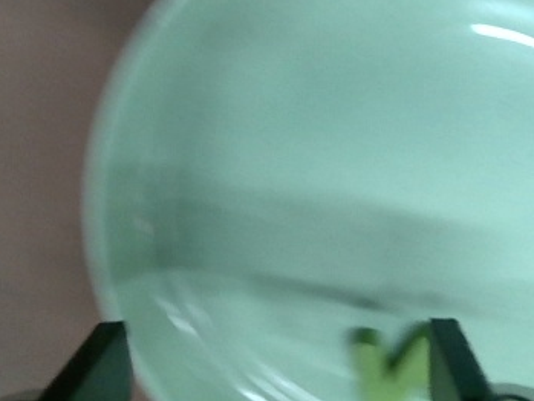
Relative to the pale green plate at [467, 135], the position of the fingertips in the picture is lower.
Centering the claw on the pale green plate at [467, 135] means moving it 0.053 metres right and 0.055 metres up.
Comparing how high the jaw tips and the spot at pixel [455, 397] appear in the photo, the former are higher.
